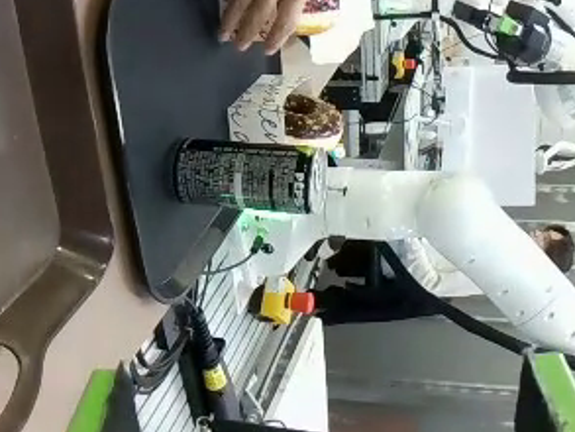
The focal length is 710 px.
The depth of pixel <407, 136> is 236.8 centimeters.
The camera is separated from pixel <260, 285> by 119.1 centimeters.
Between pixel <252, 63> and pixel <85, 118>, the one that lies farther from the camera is pixel <252, 63>.
